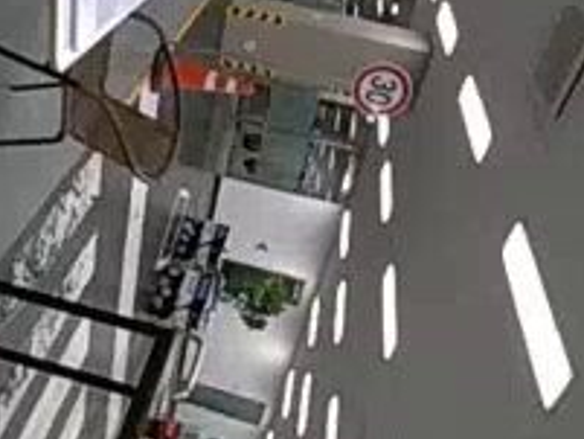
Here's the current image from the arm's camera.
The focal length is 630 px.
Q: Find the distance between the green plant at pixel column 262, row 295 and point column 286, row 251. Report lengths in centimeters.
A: Somewhere around 115.0cm.
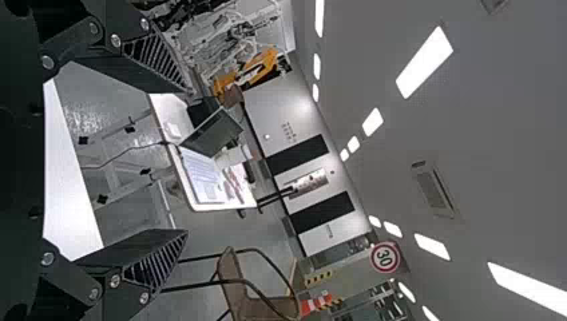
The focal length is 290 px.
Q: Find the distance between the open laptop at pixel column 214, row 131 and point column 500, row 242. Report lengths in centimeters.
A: Somewhere around 327.9cm.
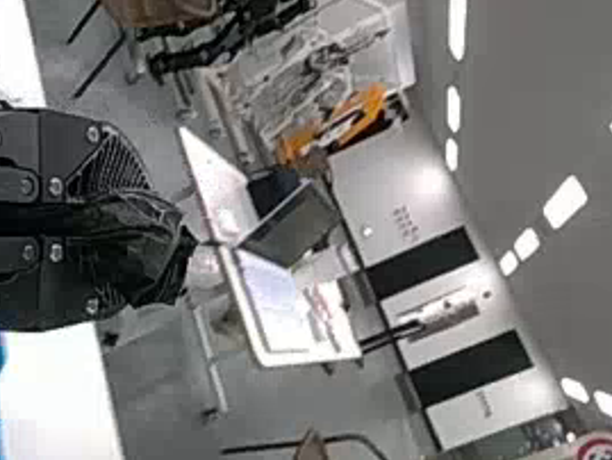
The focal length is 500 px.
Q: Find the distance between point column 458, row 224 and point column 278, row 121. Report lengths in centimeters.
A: Somewhere around 433.3cm.
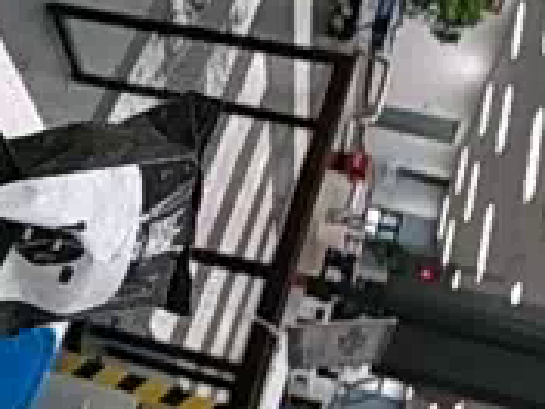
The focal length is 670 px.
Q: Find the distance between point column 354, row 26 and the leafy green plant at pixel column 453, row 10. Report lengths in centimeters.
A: Somewhere around 175.2cm.
